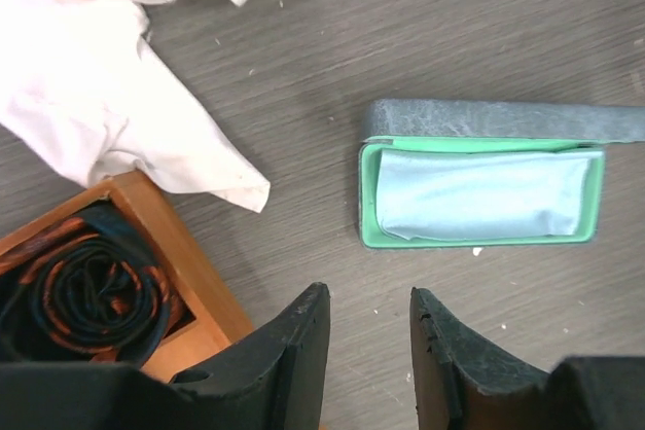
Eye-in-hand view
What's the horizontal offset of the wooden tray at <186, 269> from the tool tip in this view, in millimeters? left by 103 millimeters
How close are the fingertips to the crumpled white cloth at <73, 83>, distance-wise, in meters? 0.216 meters
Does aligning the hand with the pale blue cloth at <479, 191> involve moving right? yes
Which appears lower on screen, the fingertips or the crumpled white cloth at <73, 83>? the fingertips
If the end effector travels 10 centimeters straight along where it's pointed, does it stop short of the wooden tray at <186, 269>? no
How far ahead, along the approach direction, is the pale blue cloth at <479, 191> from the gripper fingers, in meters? 0.133 meters
